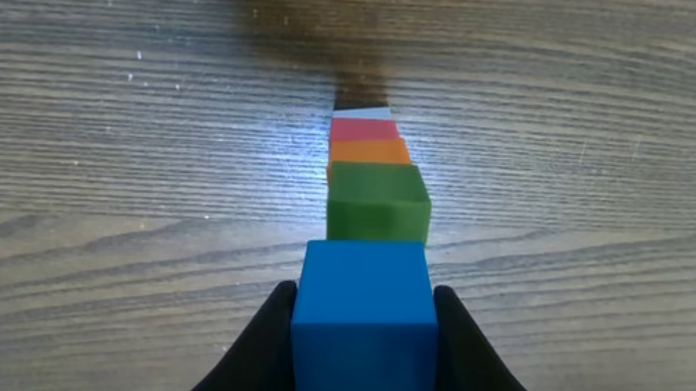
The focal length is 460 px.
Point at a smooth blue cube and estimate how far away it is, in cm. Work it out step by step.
Location: (362, 326)
Edges: (291, 328), (436, 328)
Size in pixels = 436 - 291 = 145 px
True size ≈ 2.5 cm
Depth = focal length * true size / size in pixels = 460 * 2.5 / 145 = 7.9 cm
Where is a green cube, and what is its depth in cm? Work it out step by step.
Location: (379, 198)
Edges: (329, 200), (429, 203)
Size in pixels = sqrt((429 - 329)^2 + (203 - 200)^2) = 100 px
True size ≈ 2.6 cm
Depth = focal length * true size / size in pixels = 460 * 2.6 / 100 = 12.0 cm
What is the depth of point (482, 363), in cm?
6.8
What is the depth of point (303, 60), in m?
0.201
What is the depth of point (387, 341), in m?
0.079
